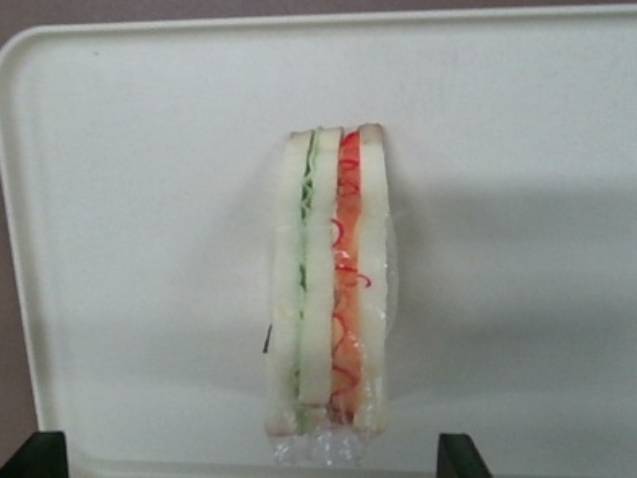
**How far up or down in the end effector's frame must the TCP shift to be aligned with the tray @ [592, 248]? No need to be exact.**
The gripper should go 2 cm up.

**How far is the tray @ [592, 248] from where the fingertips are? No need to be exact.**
That's about 22 cm.

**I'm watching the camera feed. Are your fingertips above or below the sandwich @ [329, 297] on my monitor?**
In the photo, the fingertips are below the sandwich @ [329, 297].

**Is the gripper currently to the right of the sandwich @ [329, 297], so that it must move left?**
No.

